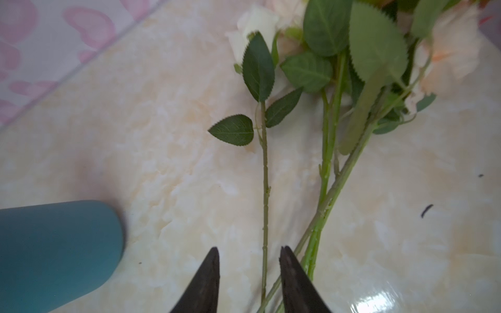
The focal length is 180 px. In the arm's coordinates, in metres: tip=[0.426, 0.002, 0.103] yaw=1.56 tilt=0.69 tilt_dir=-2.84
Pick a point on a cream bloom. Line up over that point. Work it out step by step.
Cream bloom: at (456, 36)
Where the gripper would land: (268, 226)
Error right in the image ≈ 0.130 m
Error up in the image ≈ 0.121 m
Image right, in the arm's axes = (cos(yaw), sin(yaw)) = (cos(1.56), sin(1.56)) = (0.011, 1.000)
Image up, in the arm's axes = (-sin(yaw), cos(yaw)) = (-1.000, 0.011)
Move = error right × image right + error up × image up = 0.130 × (0.011, 1.000) + 0.121 × (-1.000, 0.011) = (-0.120, 0.131) m
Goal = tip + move = (0.426, 0.002) + (-0.120, 0.131) = (0.306, 0.133) m
Length of the move = √((-0.120)² + 0.131²) = 0.178 m
Lined up before moving (within 0.02 m)? 0.178 ≥ 0.02, so no
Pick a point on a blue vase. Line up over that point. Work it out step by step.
Blue vase: at (61, 241)
Where the gripper would land: (268, 226)
Error right in the image ≈ -0.180 m
Error up in the image ≈ -0.009 m
Image right, in the arm's axes = (cos(yaw), sin(yaw)) = (cos(1.56), sin(1.56)) = (0.011, 1.000)
Image up, in the arm's axes = (-sin(yaw), cos(yaw)) = (-1.000, 0.011)
Move = error right × image right + error up × image up = -0.180 × (0.011, 1.000) + (-0.009) × (-1.000, 0.011) = (0.007, -0.180) m
Goal = tip + move = (0.426, 0.002) + (0.007, -0.180) = (0.433, -0.178) m
Length of the move = √(0.007² + (-0.180)²) = 0.180 m
Lined up before moving (within 0.02 m)? 0.180 ≥ 0.02, so no
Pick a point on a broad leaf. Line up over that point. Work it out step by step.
Broad leaf: at (282, 107)
Where the gripper would land: (268, 226)
Error right in the image ≈ 0.020 m
Error up in the image ≈ 0.105 m
Image right, in the arm's axes = (cos(yaw), sin(yaw)) = (cos(1.56), sin(1.56)) = (0.011, 1.000)
Image up, in the arm's axes = (-sin(yaw), cos(yaw)) = (-1.000, 0.011)
Move = error right × image right + error up × image up = 0.020 × (0.011, 1.000) + 0.105 × (-1.000, 0.011) = (-0.105, 0.021) m
Goal = tip + move = (0.426, 0.002) + (-0.105, 0.021) = (0.321, 0.023) m
Length of the move = √((-0.105)² + 0.021²) = 0.107 m
Lined up before moving (within 0.02 m)? 0.107 ≥ 0.02, so no
